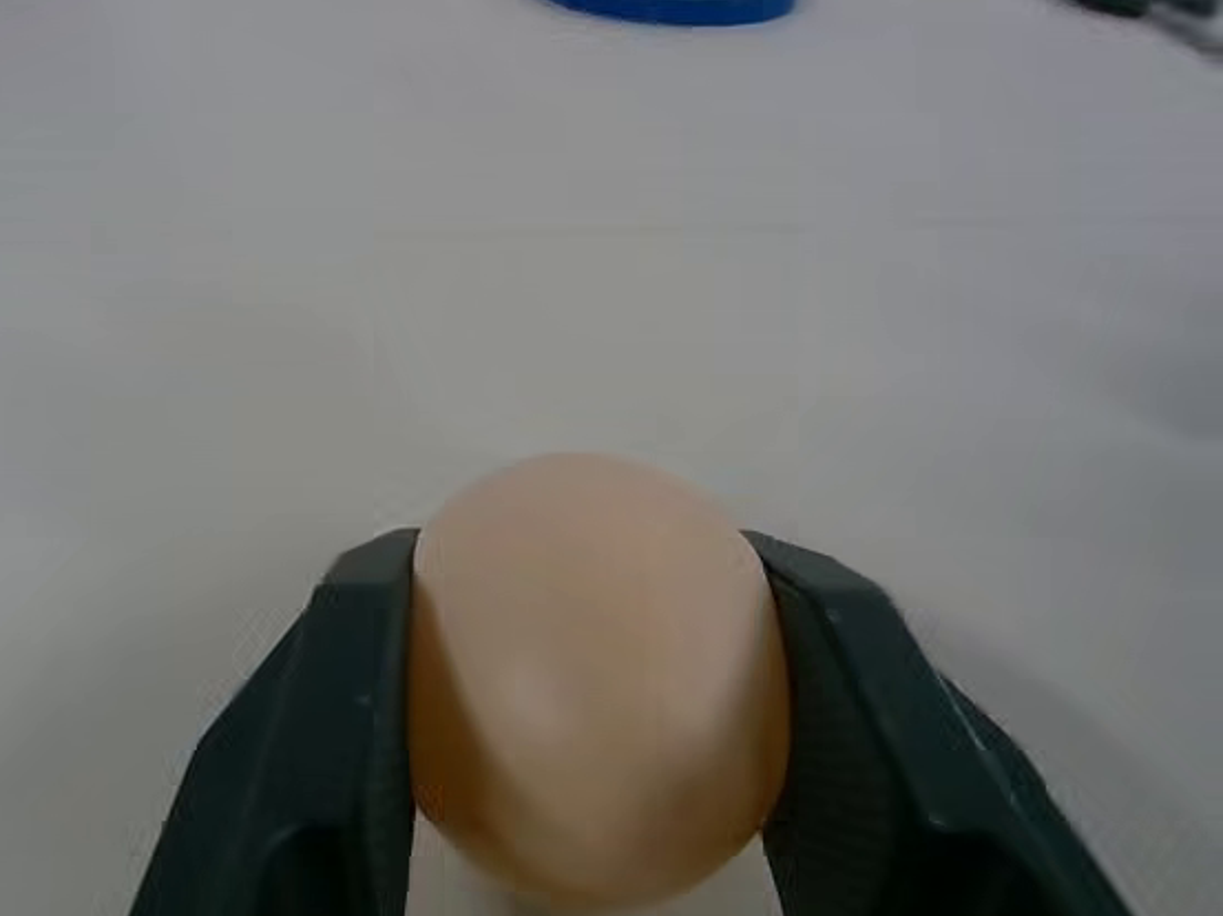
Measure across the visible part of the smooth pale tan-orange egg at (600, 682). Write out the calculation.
Physical size ~ 4.2 cm
Opposite edges: (600, 456), (600, 908)
Size in pixels = 908 - 456 = 452 px
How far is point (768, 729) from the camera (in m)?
0.075
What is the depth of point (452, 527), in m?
0.085
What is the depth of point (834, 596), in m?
0.075
